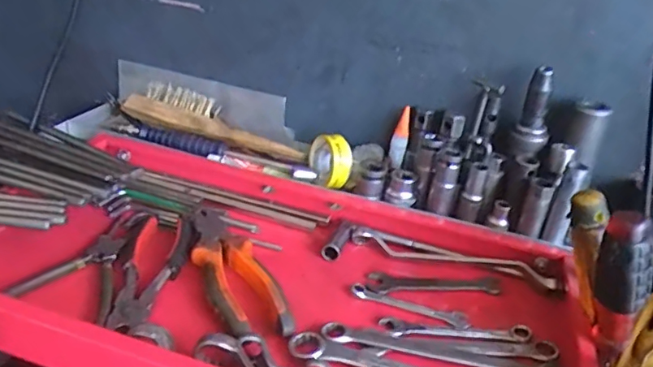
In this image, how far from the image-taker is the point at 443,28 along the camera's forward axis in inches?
20.51

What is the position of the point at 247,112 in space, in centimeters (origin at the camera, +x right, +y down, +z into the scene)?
(-9.0, -8.1, 60.8)

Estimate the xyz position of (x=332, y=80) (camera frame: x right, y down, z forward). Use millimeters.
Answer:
(7, -111, 581)

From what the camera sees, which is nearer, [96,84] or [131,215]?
[131,215]

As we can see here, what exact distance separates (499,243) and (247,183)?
0.252m

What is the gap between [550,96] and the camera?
49.8 centimetres

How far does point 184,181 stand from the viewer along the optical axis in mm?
550

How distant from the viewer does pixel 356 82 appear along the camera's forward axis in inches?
22.63

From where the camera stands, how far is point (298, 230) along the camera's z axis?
0.521 meters

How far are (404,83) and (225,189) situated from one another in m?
0.214

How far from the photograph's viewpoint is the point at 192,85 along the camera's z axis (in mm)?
598

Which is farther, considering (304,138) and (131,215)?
(304,138)

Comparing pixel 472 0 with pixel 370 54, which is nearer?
pixel 472 0

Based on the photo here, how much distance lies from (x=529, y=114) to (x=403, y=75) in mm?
131

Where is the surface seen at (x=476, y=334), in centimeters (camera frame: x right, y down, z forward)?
(11.8, 11.9, 42.0)

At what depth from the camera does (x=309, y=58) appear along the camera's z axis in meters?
0.572

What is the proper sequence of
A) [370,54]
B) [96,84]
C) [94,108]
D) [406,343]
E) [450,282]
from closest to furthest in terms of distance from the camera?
[406,343]
[450,282]
[370,54]
[94,108]
[96,84]

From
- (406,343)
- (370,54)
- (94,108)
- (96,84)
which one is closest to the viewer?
(406,343)

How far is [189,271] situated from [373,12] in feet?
1.011

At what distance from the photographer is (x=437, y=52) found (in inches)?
20.93

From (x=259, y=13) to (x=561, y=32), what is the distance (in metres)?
0.310

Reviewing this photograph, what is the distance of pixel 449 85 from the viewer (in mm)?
537

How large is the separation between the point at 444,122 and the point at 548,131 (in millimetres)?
97
